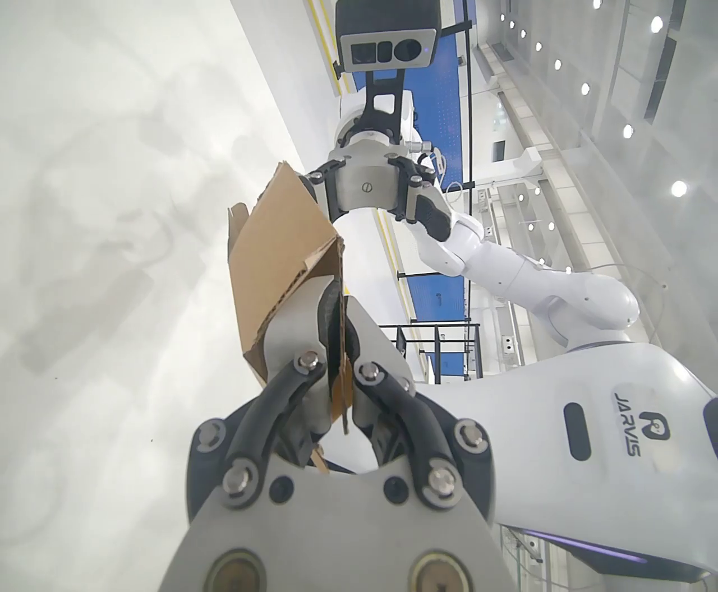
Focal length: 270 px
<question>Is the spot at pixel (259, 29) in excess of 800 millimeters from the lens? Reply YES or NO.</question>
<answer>YES.</answer>
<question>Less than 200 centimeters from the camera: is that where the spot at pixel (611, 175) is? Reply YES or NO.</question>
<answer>NO.</answer>
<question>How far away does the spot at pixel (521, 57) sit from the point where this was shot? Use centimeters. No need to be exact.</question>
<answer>Around 499 centimeters.</answer>
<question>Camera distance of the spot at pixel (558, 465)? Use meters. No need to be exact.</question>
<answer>I'd say 0.31 meters.</answer>
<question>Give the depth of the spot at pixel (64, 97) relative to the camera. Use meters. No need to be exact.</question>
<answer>Maybe 0.20 meters.</answer>
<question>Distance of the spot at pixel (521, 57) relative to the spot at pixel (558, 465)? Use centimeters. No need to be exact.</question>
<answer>Somewhere around 770 centimeters.</answer>
